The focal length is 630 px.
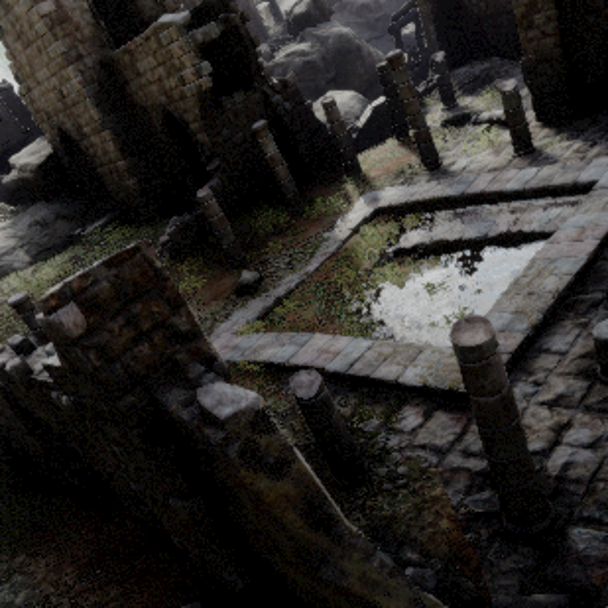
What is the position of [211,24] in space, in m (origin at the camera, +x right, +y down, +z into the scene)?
(-3.20, -9.26, 24.06)

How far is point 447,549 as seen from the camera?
877 centimetres

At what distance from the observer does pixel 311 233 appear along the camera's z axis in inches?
899

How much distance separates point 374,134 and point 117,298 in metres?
26.4

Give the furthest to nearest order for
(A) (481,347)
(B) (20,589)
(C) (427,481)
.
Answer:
(B) (20,589) > (C) (427,481) > (A) (481,347)

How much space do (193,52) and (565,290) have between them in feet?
51.4

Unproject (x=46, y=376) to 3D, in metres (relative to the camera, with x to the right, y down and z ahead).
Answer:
(-3.54, 1.04, 8.58)

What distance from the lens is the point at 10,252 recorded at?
2963cm

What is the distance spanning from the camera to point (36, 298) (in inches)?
935

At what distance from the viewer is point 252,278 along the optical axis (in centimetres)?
2035

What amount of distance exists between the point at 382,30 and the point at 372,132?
28.1 m

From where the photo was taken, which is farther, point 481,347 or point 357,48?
point 357,48

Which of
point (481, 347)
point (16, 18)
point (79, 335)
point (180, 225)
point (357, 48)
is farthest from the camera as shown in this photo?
point (357, 48)

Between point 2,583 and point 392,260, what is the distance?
13.5 m

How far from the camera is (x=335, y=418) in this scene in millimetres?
10502

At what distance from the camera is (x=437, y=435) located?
1119 cm

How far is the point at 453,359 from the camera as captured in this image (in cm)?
1245

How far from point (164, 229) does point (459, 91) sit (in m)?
15.4

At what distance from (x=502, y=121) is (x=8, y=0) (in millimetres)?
19188

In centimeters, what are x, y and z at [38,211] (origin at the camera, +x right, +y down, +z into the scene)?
(-1279, -416, 3165)

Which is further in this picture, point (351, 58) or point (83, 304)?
point (351, 58)

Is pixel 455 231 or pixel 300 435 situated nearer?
pixel 300 435

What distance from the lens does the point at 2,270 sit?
95.2 feet
